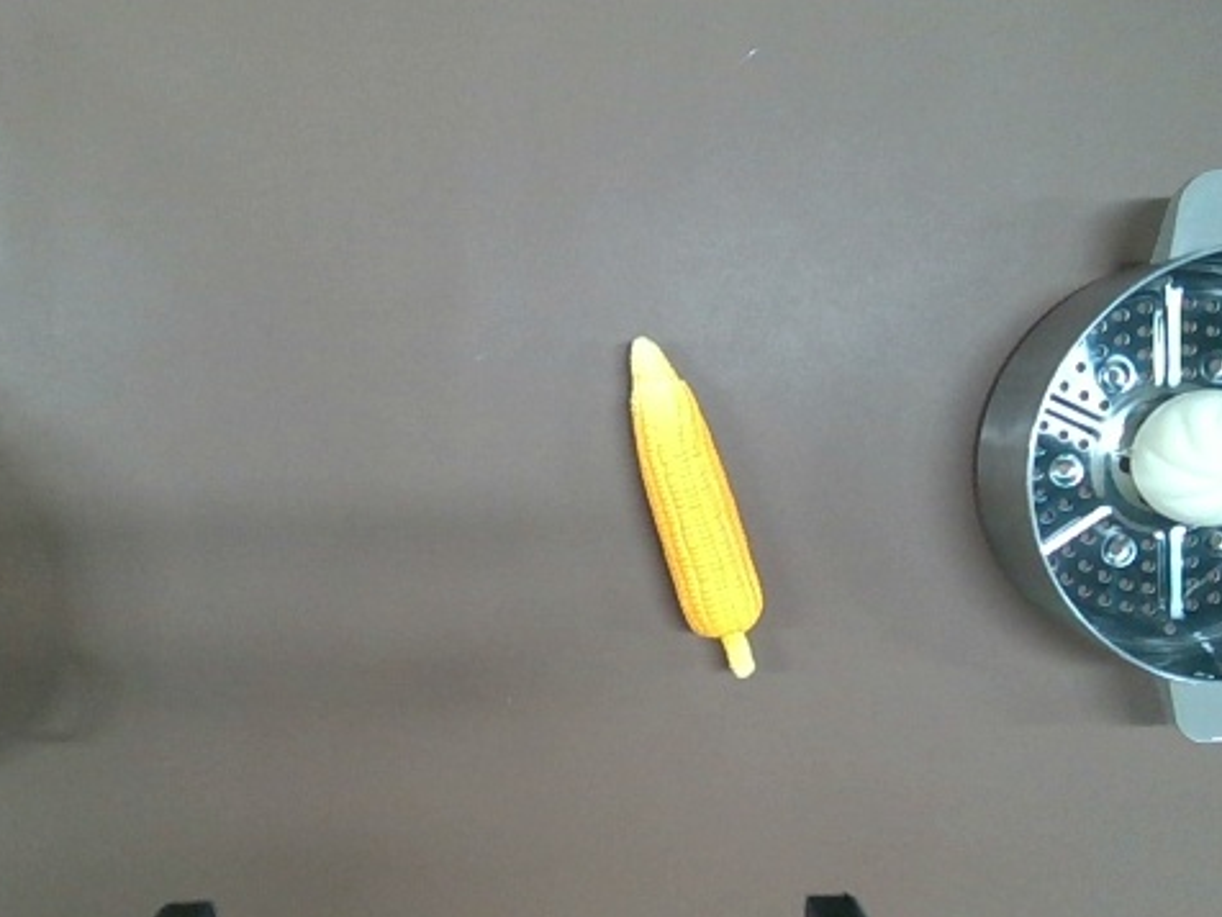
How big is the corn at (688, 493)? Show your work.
Actual span: about 21.3 cm
Edges: (640, 337), (745, 676)
Apparent span = sqrt((745 - 640)^2 + (676 - 337)^2) = 355 px
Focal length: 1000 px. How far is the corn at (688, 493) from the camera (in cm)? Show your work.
Distance = focal length * actual span / apparent span = 1000 * 21.3 / 355 = 60.0 cm
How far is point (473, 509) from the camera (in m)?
0.616
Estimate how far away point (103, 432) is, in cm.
61.5
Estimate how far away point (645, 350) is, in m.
0.575
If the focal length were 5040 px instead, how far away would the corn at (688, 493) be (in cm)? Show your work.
Distance = focal length * actual span / apparent span = 5040 * 21.3 / 355 = 302.4 cm
